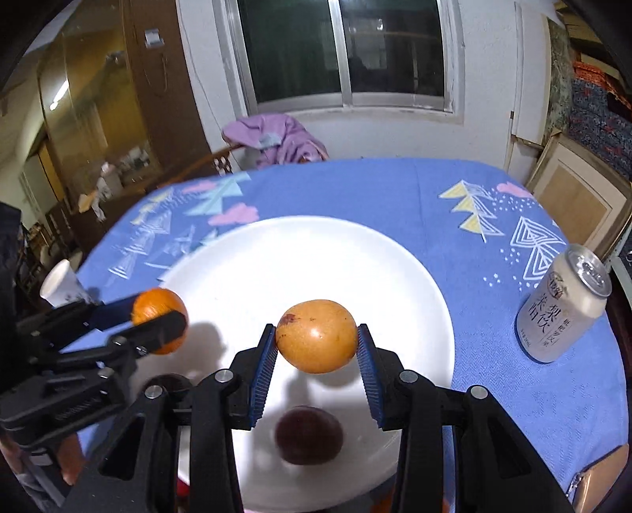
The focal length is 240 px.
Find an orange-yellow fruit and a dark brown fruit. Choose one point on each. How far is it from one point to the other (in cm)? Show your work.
Orange-yellow fruit: pixel (316, 334), depth ≈ 10.3 cm
Dark brown fruit: pixel (308, 435), depth ≈ 10.4 cm
Offset in the image plane ≈ 5.8 cm
Depth offset = 10.4 - 10.3 = 0.1 cm
Straight-line distance = √(offset in the image plane² + depth offset²) = √(5.8² + 0.1²) = 5.8 cm
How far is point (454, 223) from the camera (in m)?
0.265
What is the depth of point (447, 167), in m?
0.364
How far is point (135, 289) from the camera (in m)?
0.264
